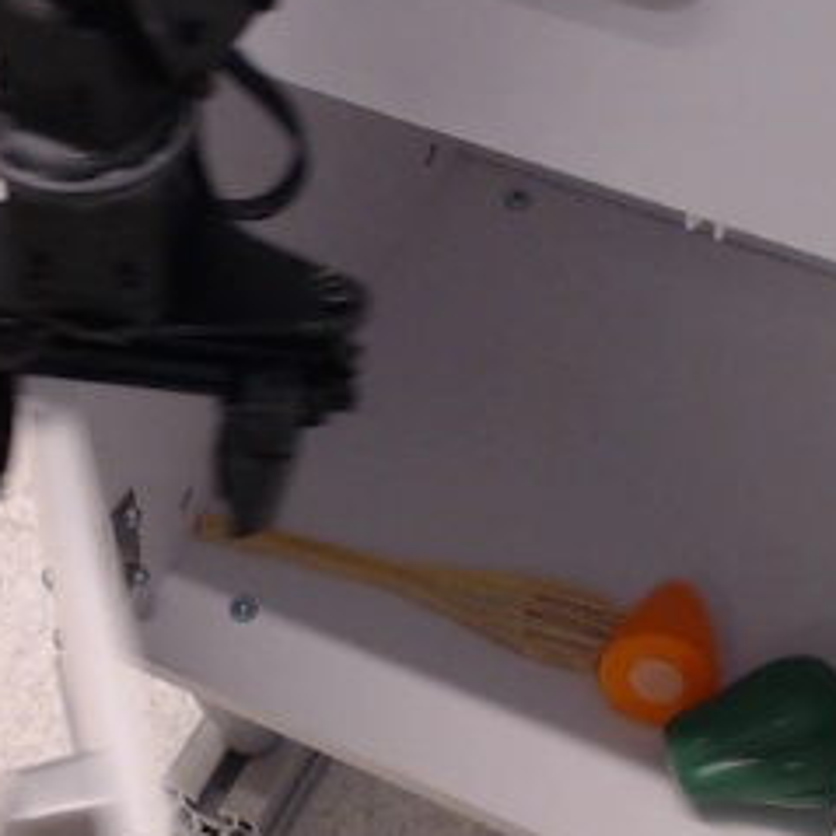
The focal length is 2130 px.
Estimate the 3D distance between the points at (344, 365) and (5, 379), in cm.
8.1
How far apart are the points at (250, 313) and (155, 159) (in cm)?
4.8
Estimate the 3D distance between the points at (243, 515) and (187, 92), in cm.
11.7
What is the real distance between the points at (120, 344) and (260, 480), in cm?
4.1
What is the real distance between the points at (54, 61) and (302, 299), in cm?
7.9
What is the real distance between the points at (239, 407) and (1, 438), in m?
0.07
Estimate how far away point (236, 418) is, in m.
0.42
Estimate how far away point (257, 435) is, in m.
0.43
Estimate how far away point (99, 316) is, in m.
0.41
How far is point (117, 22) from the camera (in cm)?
34.9
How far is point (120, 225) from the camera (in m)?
0.39
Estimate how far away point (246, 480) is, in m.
0.44
